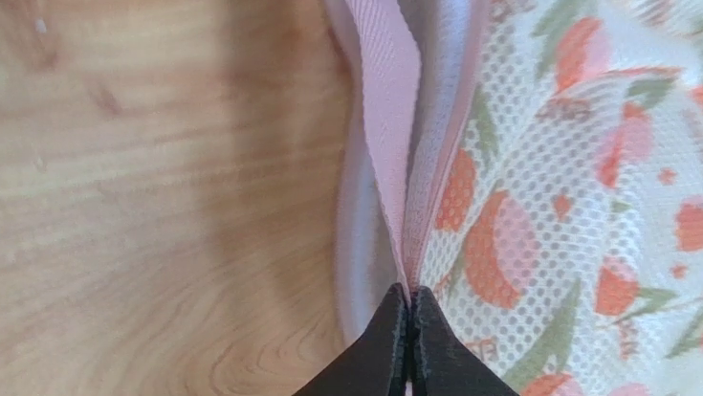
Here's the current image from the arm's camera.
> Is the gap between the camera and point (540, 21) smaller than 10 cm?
No
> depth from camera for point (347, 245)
About 20.9 cm
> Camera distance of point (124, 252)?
About 19.8 cm
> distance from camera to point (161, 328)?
About 20.4 cm
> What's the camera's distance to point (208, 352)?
About 20.8 cm
